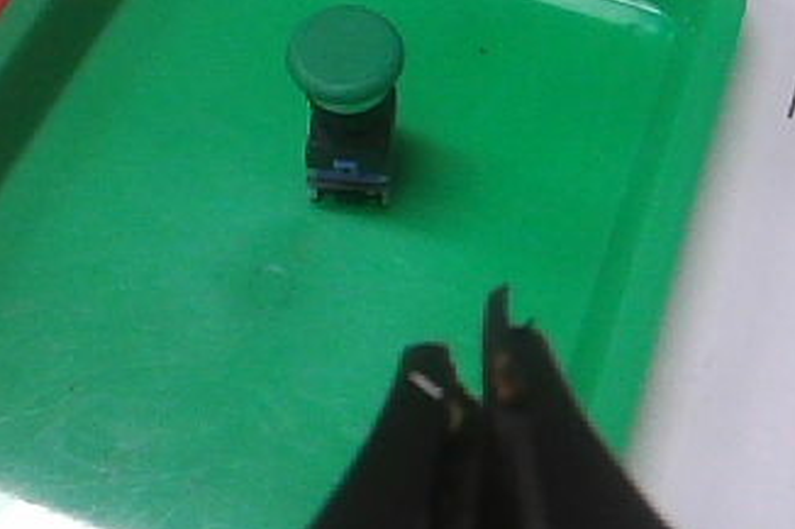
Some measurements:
**Determine the physical width of the green button. (in inches)**
1.4 inches.

